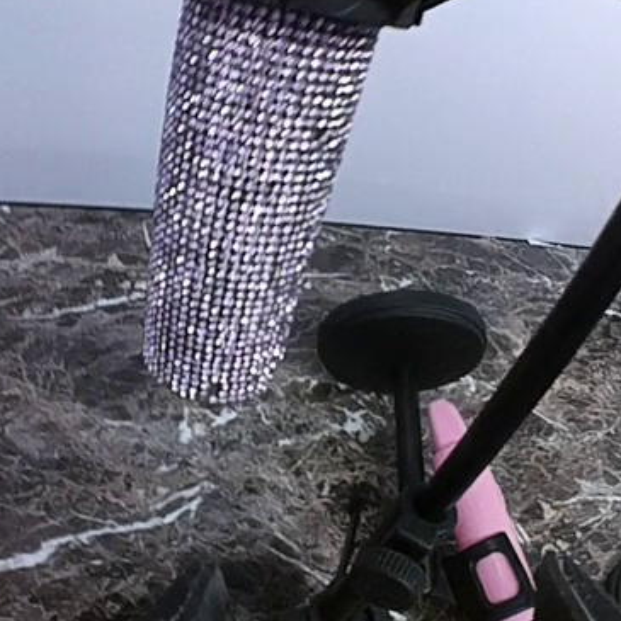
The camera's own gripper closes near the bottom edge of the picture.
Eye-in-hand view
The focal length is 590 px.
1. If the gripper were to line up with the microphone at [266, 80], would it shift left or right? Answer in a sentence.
To grasp the microphone at [266, 80], the jaws have to slide left.
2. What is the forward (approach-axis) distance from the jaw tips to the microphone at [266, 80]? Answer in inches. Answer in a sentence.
Along the gripper's pointing direction, the microphone at [266, 80] lies ahead of the fingertips by 1.7 inches.
